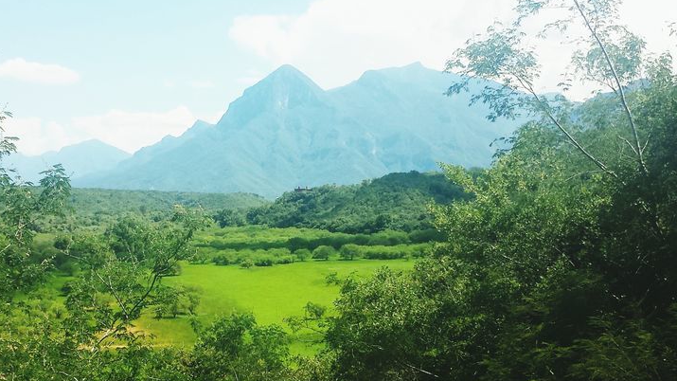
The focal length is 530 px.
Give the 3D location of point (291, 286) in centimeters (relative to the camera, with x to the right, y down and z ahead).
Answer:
(-638, 1295, 6954)

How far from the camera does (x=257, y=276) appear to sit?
249 feet

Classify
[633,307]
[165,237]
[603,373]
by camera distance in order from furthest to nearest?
[165,237] → [633,307] → [603,373]

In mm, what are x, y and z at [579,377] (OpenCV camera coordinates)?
(5045, 3974, 11179)

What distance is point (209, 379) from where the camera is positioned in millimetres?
27937

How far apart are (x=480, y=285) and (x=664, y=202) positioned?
5.16m

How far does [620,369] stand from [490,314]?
5785 mm

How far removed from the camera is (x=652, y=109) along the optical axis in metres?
16.1

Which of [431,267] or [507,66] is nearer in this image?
[507,66]

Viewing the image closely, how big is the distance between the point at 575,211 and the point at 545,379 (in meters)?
6.30

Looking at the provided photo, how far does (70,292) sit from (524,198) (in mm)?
13446

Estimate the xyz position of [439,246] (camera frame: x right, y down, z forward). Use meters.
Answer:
(3.82, 2.22, 20.33)

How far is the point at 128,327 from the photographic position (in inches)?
577

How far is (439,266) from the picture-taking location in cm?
2018

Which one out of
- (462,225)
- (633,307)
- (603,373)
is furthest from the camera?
(462,225)

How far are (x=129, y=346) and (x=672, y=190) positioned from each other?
1496 cm

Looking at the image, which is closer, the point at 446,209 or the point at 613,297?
the point at 613,297

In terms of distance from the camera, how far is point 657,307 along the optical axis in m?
12.6

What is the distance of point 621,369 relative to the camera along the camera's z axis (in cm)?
975

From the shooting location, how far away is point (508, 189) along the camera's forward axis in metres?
17.5

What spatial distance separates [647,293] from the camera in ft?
43.1

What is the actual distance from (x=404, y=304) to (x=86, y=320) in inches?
393

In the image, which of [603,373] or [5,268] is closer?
[603,373]
